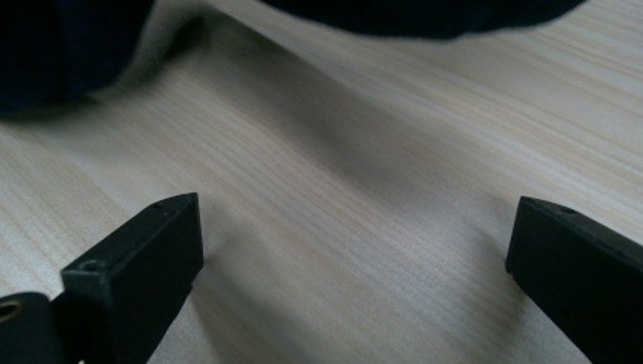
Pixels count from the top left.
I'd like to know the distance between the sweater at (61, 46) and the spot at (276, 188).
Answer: Roughly 3.4 inches.
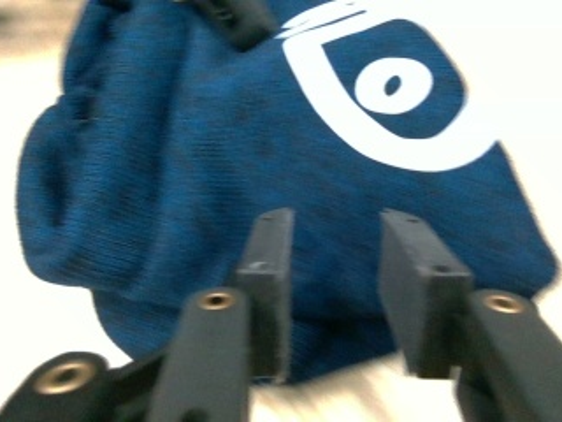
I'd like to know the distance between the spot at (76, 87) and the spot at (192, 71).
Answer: Roughly 2.1 inches.
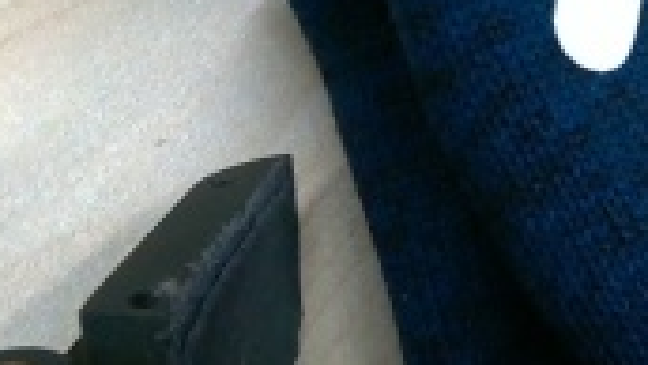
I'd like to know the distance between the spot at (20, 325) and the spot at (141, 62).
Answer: Roughly 1.5 inches.
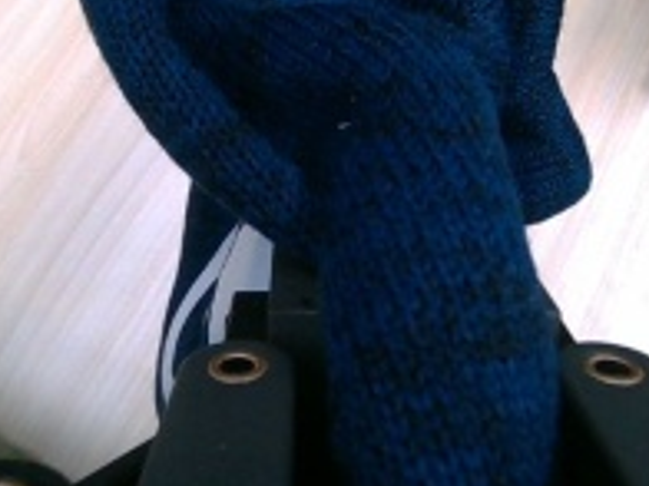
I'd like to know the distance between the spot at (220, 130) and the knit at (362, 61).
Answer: Roughly 0.8 inches.
